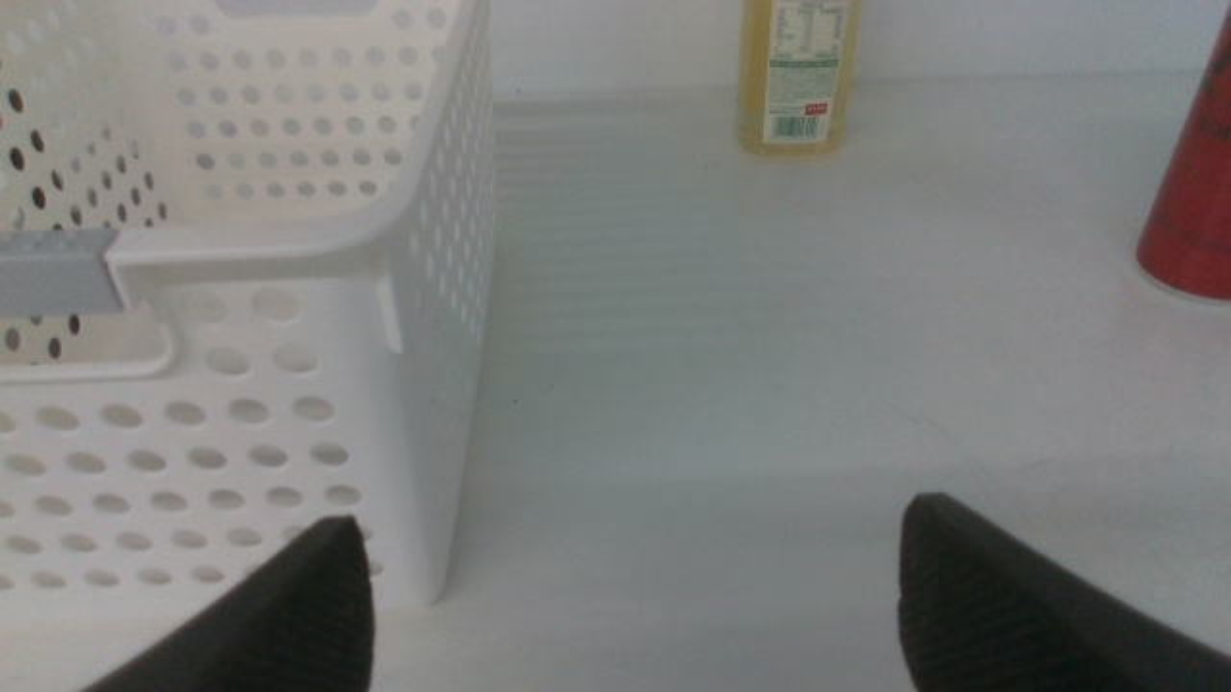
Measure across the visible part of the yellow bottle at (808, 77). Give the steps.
Physical span ≈ 6.2 cm
Edges: (739, 77), (851, 77)
Span in pixels = 851 - 739 = 112 px
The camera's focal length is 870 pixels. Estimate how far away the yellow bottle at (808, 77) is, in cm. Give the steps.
Distance from the camera = focal length · physical span / span in pixels = 870 · 6.2 / 112 = 48.2 cm
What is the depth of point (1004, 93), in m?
0.602
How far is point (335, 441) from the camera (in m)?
0.217
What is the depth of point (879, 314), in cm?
39.7
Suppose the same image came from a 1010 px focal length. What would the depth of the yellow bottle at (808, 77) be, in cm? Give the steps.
Distance from the camera = focal length · physical span / span in pixels = 1010 · 6.2 / 112 = 55.9 cm
